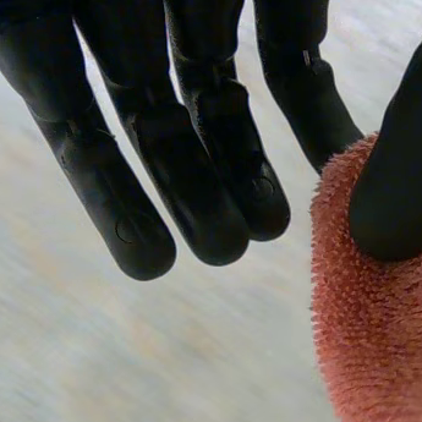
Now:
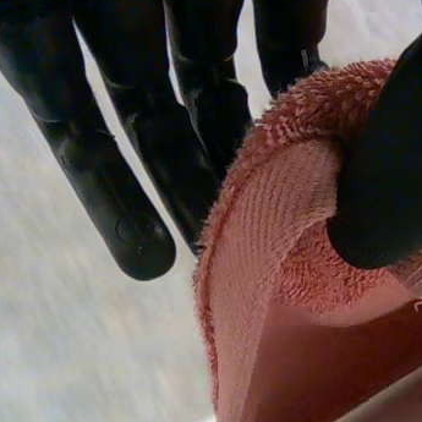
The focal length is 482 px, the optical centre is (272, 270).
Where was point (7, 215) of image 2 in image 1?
out of view
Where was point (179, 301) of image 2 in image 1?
out of view
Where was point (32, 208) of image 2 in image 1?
out of view
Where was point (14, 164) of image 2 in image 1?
out of view
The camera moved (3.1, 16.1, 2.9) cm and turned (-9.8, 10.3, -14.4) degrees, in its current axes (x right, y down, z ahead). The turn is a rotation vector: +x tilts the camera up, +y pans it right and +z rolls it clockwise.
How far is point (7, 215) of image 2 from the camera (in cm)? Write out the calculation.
In image 1: out of view, so can't triangulate
Depth by eye ≈ 49.0 cm
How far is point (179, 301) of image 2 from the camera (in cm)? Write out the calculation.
In image 1: out of view, so can't triangulate
Depth by eye ≈ 53.3 cm
